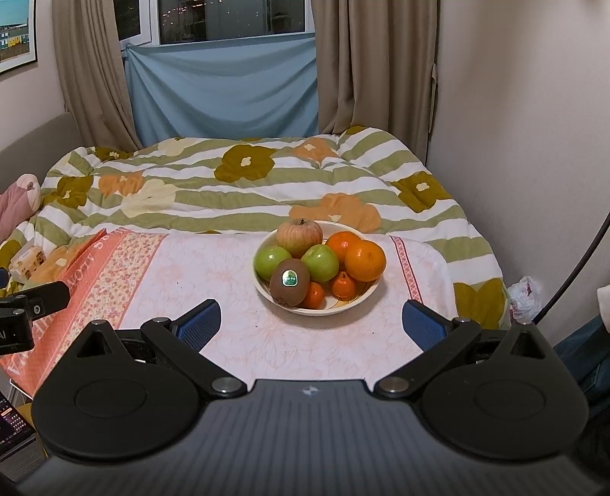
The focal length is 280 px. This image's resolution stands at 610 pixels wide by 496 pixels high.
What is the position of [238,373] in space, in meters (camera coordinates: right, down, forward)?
(-0.087, 0.170, 0.314)

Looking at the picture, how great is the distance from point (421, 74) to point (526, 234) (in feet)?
3.168

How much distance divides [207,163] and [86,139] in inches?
40.31

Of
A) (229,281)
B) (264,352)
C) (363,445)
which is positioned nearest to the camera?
(363,445)

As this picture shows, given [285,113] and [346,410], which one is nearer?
[346,410]

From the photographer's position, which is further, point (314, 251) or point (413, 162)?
point (413, 162)

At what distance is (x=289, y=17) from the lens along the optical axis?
122.6 cm

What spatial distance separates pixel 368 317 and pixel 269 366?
153 mm

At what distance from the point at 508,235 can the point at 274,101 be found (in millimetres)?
1361

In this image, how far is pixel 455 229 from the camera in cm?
75.0

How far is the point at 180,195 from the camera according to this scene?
95.4cm

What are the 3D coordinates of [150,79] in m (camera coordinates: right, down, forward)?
(-0.940, -0.926, 1.311)

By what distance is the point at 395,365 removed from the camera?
32.2 centimetres

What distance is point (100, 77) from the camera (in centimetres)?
107.3

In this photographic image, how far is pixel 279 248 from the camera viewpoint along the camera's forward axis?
41.7 centimetres

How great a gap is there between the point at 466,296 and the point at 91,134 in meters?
2.032

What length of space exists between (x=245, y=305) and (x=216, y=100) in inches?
56.72

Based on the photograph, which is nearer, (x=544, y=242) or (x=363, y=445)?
(x=363, y=445)

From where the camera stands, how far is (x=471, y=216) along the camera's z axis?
1.118m

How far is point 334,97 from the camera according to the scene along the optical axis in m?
1.282

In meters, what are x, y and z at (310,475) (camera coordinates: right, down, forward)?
(0.000, 0.038, 0.033)

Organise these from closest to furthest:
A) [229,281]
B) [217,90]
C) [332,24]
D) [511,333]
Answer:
[511,333] → [229,281] → [332,24] → [217,90]

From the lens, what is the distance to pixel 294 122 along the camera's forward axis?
5.148ft
